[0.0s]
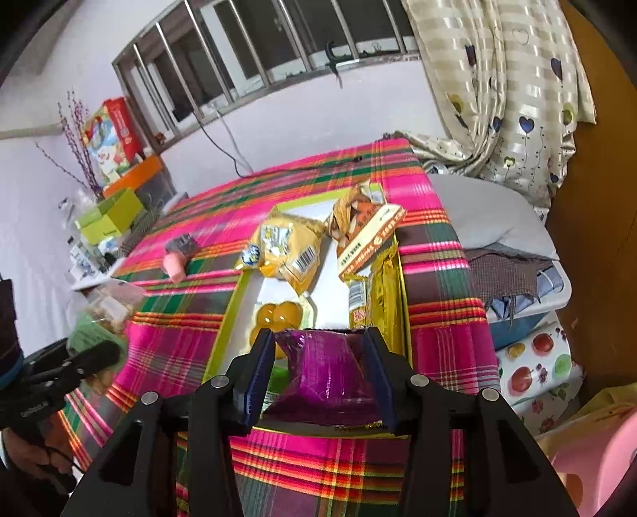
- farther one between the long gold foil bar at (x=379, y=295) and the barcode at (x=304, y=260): The barcode.
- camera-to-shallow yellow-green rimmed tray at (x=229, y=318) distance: 8.5 inches.
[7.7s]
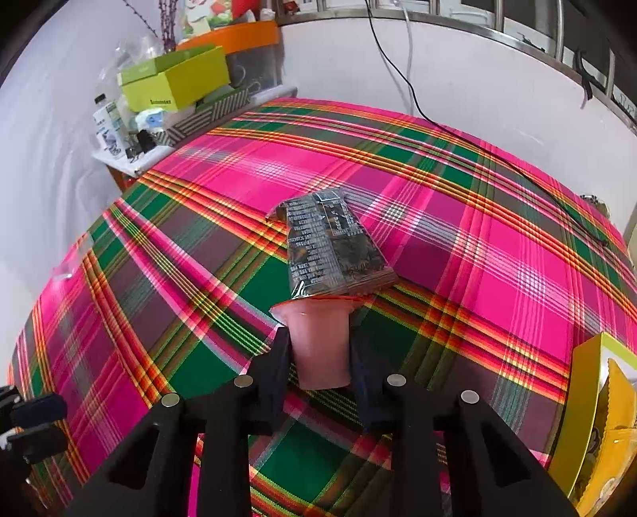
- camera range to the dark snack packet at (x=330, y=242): 5.9 inches.
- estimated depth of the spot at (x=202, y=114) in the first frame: 26.8 inches.
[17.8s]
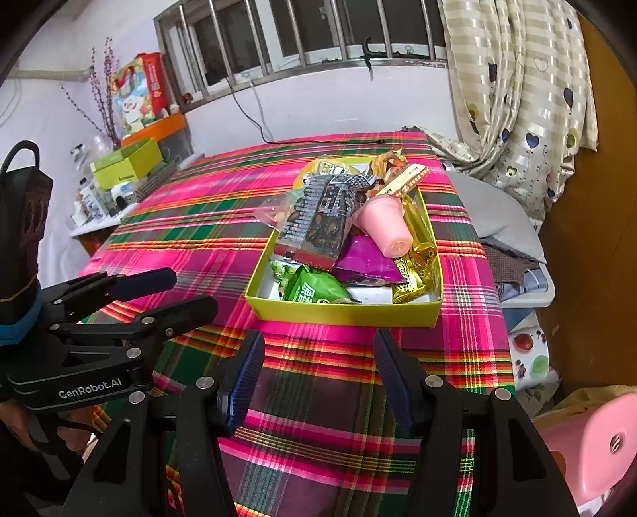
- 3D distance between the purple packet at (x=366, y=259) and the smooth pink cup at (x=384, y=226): 1.2 inches.
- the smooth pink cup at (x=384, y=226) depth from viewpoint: 7.3 inches.
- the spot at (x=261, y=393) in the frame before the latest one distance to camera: 2.9 inches.
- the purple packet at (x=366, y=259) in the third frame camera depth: 7.3 inches.
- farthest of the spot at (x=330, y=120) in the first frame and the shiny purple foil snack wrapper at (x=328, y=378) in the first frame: The spot at (x=330, y=120) in the first frame.
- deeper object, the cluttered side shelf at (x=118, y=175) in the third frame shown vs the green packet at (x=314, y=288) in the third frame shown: The cluttered side shelf.
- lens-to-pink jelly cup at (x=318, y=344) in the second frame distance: 4.2 inches.
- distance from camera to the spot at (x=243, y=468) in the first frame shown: 5.4 inches.
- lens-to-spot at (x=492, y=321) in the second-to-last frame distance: 5.1 inches.
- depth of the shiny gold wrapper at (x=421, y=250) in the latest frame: 6.7 inches.
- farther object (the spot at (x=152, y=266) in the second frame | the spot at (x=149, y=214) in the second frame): The spot at (x=149, y=214) in the second frame.
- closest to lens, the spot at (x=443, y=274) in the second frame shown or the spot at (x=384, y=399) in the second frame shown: The spot at (x=384, y=399) in the second frame shown.
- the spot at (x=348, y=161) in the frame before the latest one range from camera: 9.5 inches.
